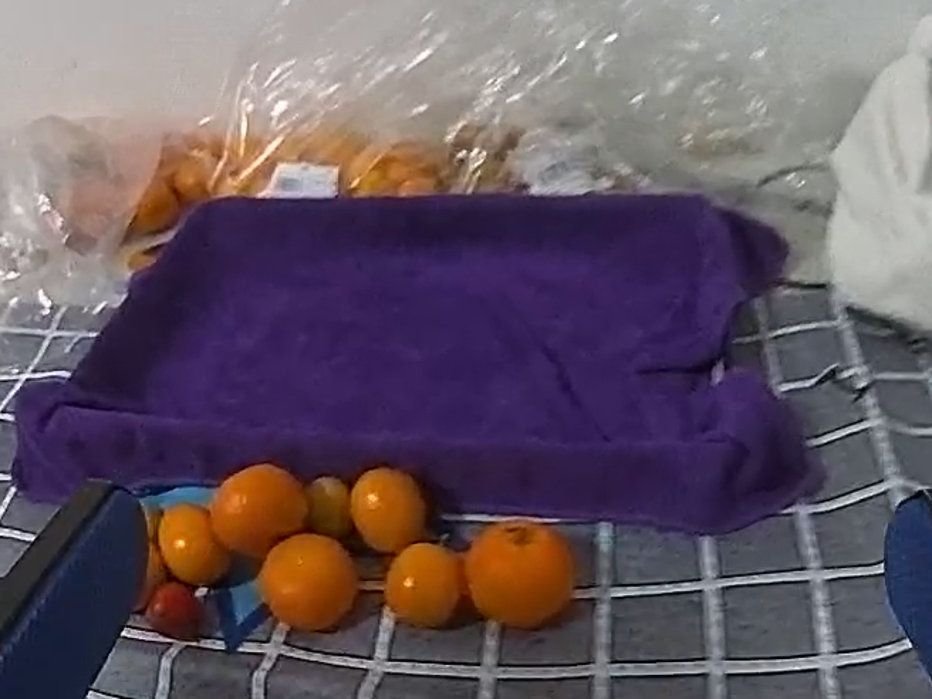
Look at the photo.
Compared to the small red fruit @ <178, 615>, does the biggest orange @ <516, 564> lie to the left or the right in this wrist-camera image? Right
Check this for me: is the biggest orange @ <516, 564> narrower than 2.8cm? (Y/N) N
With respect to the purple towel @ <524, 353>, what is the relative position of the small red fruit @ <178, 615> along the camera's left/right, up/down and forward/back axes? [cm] Left by 14.2cm / down by 9.4cm / back by 13.9cm
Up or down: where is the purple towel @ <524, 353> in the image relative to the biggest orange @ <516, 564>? Up
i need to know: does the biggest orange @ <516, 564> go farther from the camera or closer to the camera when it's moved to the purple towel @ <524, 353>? Farther
